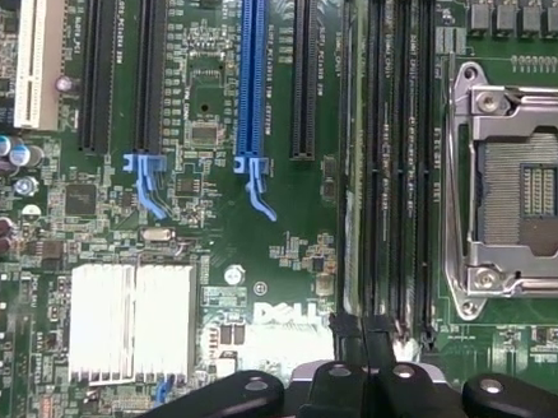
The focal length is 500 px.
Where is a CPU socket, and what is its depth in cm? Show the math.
Position in the image: (539, 195)
Edges: (545, 297), (547, 88)
Apparent span = √((547 - 545)² + (297 - 88)²) = 209 px
Real span ≈ 8.4 cm
Distance = focal length × real span / apparent span = 500 × 8.4 / 209 = 20.1 cm
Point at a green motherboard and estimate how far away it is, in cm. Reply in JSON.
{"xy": [270, 278], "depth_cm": 19.9}
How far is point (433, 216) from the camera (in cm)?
20.2
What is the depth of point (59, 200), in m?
0.198
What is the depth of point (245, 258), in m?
0.200
